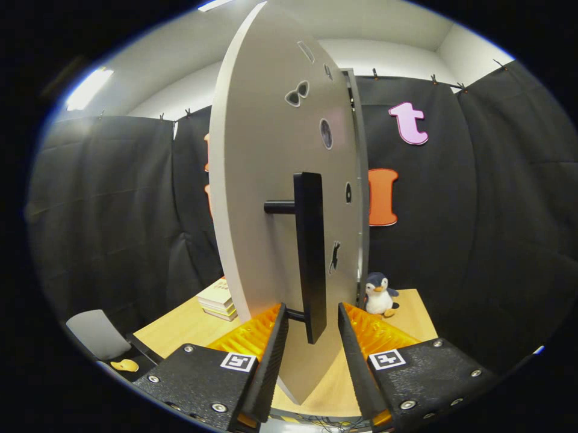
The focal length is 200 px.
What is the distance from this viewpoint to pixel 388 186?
807mm

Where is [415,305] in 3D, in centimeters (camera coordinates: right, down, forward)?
(50.0, 41.2, 59.4)

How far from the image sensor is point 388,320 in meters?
0.556

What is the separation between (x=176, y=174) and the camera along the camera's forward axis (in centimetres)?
119.0

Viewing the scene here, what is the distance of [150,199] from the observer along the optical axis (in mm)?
1094

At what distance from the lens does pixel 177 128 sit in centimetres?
116.4

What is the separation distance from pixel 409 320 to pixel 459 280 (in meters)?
0.475

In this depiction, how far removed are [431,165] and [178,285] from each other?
5.650 ft

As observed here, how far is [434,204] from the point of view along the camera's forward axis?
731mm

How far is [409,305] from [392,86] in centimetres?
120.2

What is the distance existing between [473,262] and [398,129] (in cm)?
84.1

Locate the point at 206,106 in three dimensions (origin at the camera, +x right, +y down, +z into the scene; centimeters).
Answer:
(-58.8, -86.5, 106.2)

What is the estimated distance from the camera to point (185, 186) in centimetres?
116.9

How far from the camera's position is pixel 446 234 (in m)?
0.713

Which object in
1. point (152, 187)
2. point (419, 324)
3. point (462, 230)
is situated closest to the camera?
point (419, 324)

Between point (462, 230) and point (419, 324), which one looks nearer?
point (419, 324)

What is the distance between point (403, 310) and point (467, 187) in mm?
707

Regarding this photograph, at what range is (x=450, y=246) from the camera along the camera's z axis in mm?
702

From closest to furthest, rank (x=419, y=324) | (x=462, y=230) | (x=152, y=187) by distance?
(x=419, y=324) → (x=462, y=230) → (x=152, y=187)

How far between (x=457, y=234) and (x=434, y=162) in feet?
1.365

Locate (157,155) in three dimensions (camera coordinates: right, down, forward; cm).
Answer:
(-94.9, -50.3, 111.5)

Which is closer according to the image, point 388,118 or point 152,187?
point 388,118

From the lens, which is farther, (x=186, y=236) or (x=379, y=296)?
(x=186, y=236)
